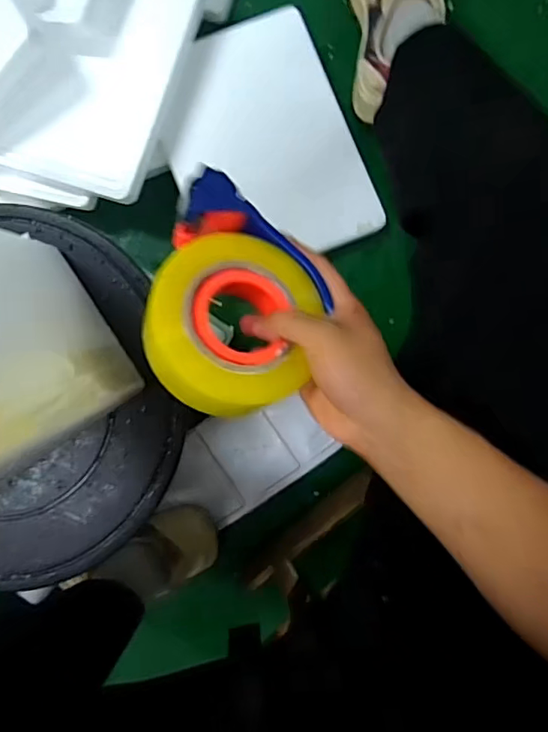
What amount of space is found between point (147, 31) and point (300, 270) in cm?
55.3

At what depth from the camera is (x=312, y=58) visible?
729 mm

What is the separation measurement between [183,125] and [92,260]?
30.3cm

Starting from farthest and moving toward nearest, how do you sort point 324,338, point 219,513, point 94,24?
point 219,513, point 94,24, point 324,338

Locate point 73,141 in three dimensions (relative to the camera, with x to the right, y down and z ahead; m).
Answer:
(-0.290, -0.324, 0.723)

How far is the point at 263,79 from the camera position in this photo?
28.50 inches

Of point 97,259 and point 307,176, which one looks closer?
point 97,259

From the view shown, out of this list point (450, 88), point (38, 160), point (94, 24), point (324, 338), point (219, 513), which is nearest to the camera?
point (324, 338)

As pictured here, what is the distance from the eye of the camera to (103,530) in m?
0.546

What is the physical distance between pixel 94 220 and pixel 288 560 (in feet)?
1.909

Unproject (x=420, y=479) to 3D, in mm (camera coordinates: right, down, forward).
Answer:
(93, 71, 363)

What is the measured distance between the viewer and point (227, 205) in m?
0.390

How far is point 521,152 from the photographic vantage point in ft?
1.416

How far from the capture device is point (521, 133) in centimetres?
42.8

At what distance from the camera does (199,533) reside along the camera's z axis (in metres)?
0.757

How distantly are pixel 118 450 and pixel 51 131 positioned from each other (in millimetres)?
469

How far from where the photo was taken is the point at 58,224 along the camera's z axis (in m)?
0.516

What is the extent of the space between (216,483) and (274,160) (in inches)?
18.92

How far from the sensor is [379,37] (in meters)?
0.665

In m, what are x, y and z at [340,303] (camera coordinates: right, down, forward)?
(0.047, -0.046, 0.389)

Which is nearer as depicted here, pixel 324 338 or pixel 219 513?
pixel 324 338

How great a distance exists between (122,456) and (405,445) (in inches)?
11.84
